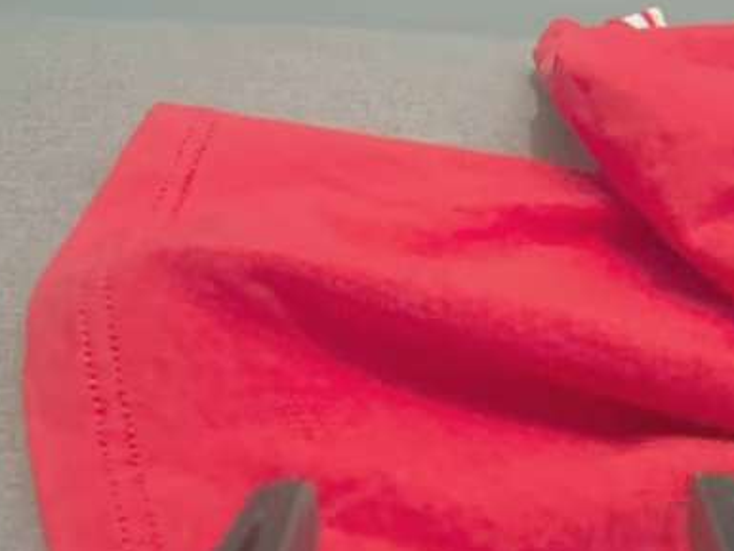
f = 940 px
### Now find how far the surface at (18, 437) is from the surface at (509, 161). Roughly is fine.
Roughly 14 cm

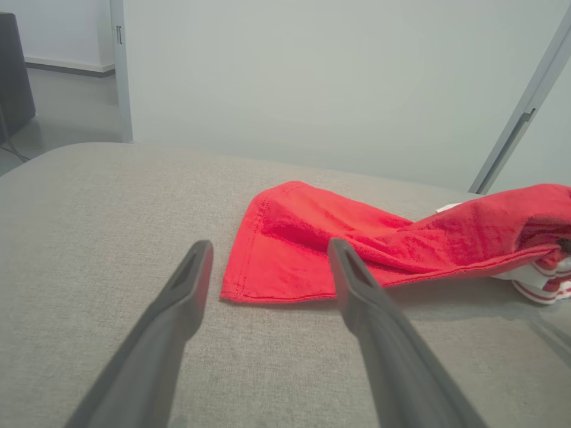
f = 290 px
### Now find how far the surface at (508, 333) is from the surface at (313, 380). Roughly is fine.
Roughly 17 cm

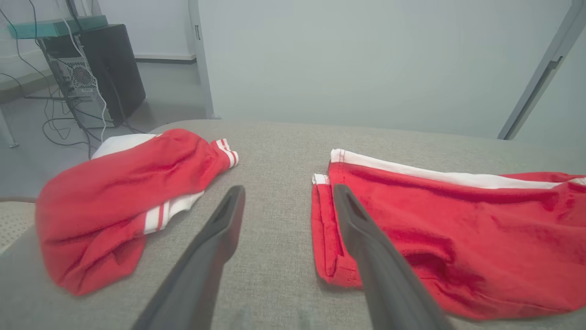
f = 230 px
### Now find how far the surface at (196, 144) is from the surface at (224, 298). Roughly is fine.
Roughly 18 cm

